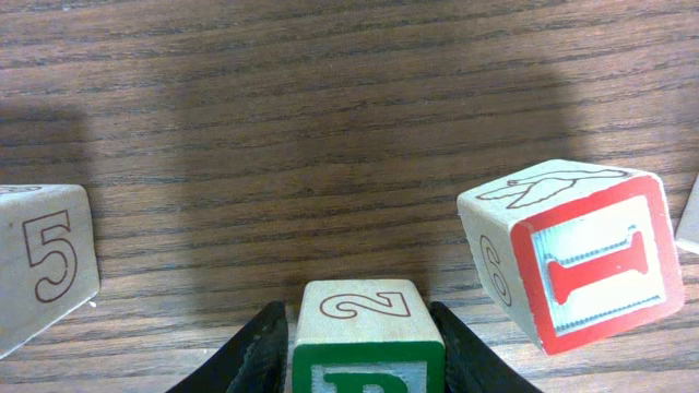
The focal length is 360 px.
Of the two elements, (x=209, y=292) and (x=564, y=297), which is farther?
(x=209, y=292)

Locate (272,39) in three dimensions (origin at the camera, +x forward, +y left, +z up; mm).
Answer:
(84, 19, 37)

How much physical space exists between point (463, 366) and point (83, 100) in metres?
0.103

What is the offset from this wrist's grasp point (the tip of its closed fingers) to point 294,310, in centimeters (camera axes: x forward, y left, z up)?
(0.2, 1.5, 0.3)

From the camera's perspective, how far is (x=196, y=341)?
0.098m

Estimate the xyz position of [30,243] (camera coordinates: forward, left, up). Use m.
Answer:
(0.072, 0.066, -0.010)

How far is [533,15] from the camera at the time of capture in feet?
0.281

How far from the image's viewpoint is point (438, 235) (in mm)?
95

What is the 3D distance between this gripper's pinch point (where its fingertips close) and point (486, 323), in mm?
39

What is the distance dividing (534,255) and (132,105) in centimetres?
9.5

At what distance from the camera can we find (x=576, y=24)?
0.086 meters

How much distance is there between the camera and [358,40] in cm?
8.5

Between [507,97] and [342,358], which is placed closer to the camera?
[342,358]

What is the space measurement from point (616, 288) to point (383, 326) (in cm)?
4.5

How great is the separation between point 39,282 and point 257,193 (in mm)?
49

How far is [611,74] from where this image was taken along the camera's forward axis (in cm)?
8.9

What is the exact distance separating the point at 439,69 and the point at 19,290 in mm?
102

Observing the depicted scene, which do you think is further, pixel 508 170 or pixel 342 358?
pixel 508 170

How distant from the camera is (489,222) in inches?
2.91

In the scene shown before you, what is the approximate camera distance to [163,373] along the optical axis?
99 millimetres

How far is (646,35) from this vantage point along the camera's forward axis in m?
0.088

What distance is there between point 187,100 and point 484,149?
2.96 inches

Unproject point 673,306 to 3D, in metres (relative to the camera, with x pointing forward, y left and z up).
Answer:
(0.068, -0.062, -0.021)

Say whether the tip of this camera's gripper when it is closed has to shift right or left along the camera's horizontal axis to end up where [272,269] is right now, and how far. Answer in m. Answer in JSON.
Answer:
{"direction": "left", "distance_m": 0.020}
